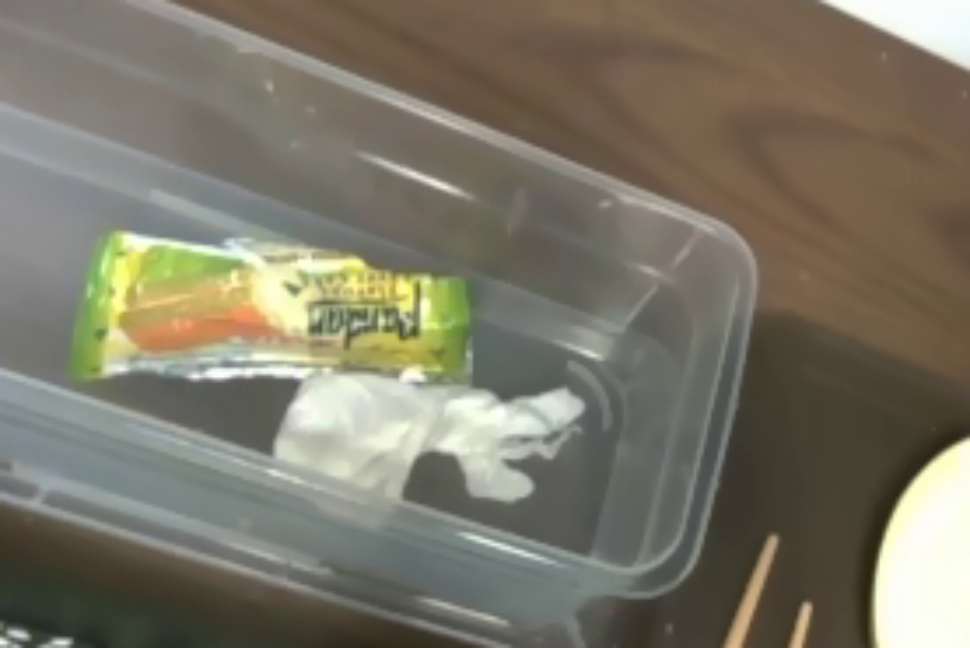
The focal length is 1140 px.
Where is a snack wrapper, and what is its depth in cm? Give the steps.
Location: (260, 306)
Opposite edges: (86, 304), (471, 311)
Apparent size = sqrt((471 - 86)^2 + (311 - 304)^2) = 385 px
Physical size ≈ 13.3 cm
Distance from the camera = focal length * physical size / apparent size = 1140 * 13.3 / 385 = 39.4 cm
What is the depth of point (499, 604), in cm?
38.6
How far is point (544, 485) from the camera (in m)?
0.427
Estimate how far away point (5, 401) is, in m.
0.307
